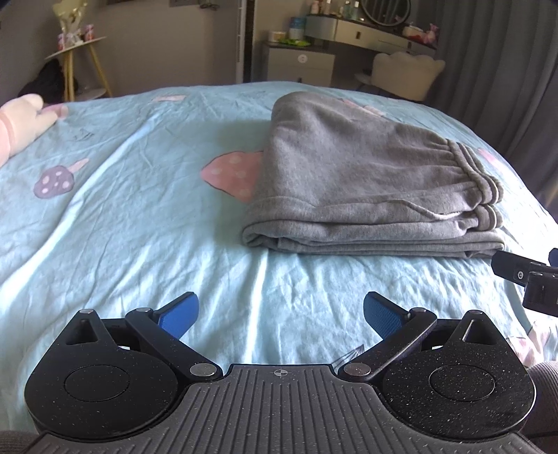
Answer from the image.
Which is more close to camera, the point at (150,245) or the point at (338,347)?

point at (338,347)

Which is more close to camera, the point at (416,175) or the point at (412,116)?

point at (416,175)

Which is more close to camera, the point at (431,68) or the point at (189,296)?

point at (189,296)

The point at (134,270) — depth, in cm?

20.1

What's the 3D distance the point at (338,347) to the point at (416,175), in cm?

21.0

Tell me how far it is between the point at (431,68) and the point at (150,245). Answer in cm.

155.7

